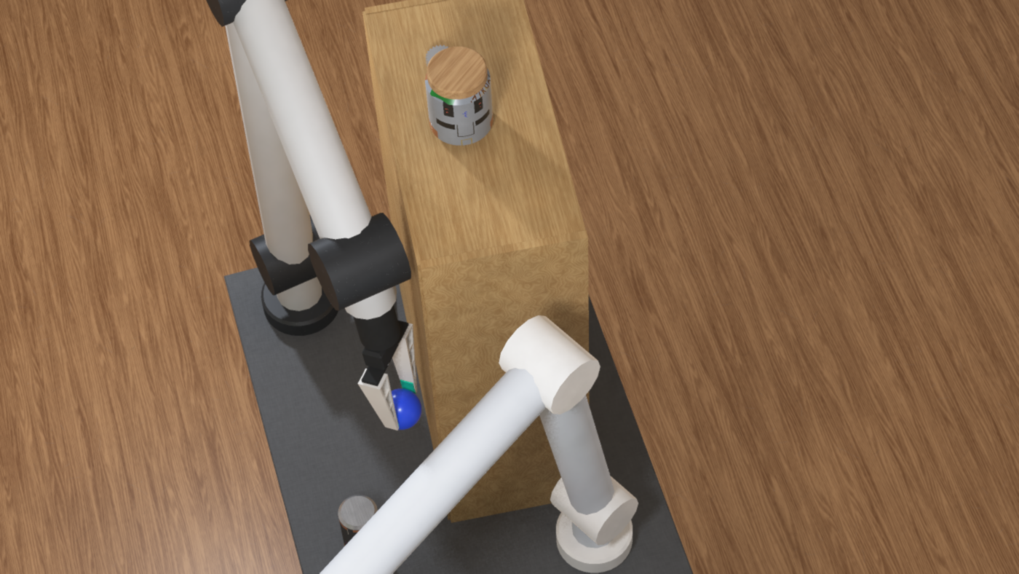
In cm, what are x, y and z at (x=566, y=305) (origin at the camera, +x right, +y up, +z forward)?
(6.9, -2.3, 269.2)

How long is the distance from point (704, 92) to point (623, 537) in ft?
5.81

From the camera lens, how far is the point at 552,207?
8.555ft

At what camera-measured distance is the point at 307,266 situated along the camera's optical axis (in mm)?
3161

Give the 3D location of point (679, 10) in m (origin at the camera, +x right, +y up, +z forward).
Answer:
(0.363, 0.590, 4.740)

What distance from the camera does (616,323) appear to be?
4.31 meters

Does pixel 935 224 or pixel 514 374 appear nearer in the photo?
pixel 514 374

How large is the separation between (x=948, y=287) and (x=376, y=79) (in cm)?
190.8

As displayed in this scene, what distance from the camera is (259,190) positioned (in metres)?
3.00

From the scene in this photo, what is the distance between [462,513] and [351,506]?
0.19 m

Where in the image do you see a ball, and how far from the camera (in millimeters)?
(406, 408), 2849 millimeters

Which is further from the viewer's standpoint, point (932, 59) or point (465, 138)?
point (932, 59)

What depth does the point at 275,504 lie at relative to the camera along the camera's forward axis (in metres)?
4.11

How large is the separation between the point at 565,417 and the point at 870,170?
78.45 inches

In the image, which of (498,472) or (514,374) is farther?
(498,472)

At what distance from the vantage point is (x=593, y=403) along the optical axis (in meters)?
3.19

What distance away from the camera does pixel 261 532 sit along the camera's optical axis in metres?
4.08

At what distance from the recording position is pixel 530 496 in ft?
10.09
